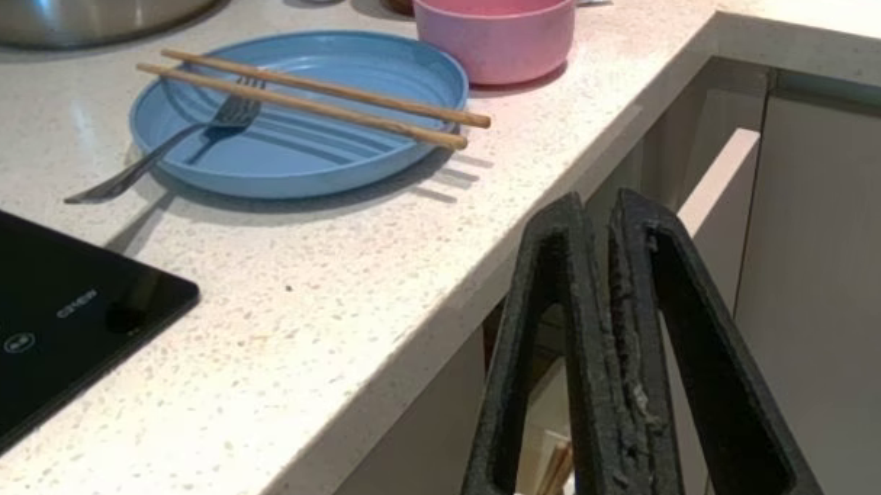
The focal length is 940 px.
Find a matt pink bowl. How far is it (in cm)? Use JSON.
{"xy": [500, 37], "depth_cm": 61.5}
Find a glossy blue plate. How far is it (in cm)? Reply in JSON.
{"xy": [299, 157], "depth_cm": 55.6}
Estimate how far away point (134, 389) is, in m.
0.405
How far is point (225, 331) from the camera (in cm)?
44.1
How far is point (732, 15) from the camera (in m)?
0.747
